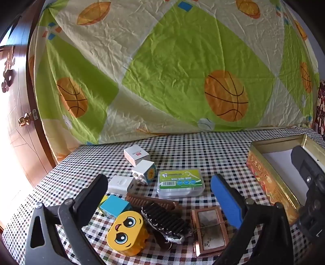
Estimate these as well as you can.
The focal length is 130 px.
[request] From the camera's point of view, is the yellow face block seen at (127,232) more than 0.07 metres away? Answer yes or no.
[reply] yes
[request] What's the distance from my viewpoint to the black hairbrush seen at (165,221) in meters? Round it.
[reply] 0.12 metres
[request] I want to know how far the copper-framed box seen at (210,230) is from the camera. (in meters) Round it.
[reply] 0.11 metres
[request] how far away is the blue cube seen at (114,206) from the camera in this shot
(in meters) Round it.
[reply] 0.16 metres
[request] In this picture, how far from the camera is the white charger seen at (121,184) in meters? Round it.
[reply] 0.21 metres
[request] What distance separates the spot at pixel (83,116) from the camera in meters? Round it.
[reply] 0.37 metres
